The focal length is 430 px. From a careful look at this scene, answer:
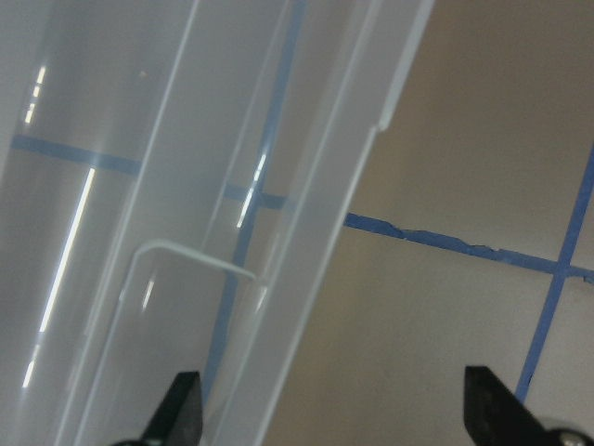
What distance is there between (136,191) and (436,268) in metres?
0.224

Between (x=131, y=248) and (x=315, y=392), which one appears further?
(x=315, y=392)

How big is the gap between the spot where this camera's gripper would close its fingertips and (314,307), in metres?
0.160

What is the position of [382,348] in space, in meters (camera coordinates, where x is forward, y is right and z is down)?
(0.326, 0.064, 0.094)

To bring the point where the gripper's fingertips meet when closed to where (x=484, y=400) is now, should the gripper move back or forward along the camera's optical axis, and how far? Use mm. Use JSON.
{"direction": "back", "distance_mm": 31}

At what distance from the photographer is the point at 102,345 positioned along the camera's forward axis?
32.0 cm

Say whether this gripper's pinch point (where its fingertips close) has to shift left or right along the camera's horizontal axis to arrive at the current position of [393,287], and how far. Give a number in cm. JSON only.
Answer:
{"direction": "right", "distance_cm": 5.8}

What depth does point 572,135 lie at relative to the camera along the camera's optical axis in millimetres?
308

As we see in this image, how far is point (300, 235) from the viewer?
1.024 ft

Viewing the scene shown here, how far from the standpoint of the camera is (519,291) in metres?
0.323

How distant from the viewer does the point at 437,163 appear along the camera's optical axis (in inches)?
12.12

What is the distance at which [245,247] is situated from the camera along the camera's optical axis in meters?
0.312

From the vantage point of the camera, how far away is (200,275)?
0.314 meters

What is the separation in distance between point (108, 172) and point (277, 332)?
0.549 feet

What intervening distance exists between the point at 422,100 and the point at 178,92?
0.169 metres

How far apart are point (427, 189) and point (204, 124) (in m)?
0.164

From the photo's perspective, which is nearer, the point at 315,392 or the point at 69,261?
the point at 69,261

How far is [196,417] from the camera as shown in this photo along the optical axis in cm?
13.8

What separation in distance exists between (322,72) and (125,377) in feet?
0.872

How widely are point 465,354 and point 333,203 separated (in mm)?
154

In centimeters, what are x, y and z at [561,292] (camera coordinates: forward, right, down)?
(32.4, 19.9, 5.1)

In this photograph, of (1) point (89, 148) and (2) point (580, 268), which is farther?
(2) point (580, 268)

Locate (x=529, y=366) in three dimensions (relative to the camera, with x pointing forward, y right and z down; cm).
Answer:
(33.2, 17.9, 11.0)

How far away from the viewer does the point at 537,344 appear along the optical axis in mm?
329

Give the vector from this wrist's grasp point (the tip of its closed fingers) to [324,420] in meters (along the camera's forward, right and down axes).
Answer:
(0.173, 0.008, 0.094)
